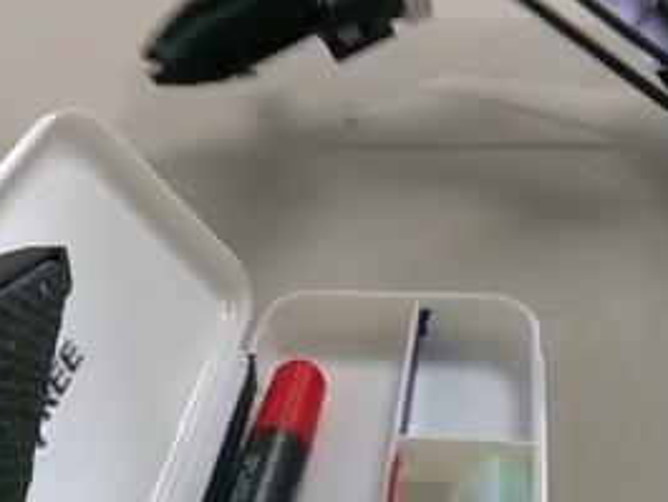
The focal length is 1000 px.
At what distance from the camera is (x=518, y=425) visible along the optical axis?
0.884 ft

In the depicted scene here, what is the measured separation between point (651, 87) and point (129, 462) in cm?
26.7

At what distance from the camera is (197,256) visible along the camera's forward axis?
294mm

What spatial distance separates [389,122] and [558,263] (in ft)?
0.392

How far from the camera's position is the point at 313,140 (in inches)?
16.31

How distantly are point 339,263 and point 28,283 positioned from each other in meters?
0.252

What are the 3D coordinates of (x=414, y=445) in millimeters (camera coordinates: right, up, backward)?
(20, -50, -256)

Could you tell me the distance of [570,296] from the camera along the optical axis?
1.030 ft

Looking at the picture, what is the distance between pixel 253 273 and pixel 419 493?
0.116m

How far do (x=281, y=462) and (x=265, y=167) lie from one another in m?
0.170

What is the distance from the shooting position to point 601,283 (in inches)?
12.47

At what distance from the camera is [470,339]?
0.975 ft

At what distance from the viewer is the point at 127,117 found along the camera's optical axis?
450 millimetres

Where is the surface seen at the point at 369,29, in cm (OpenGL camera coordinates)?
(1.3, 8.6, -38.2)

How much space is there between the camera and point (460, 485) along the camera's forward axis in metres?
0.254

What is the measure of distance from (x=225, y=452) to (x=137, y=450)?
2.8cm

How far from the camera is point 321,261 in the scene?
13.58 inches

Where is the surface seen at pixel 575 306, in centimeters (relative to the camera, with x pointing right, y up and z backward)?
(7.5, -1.7, -30.9)
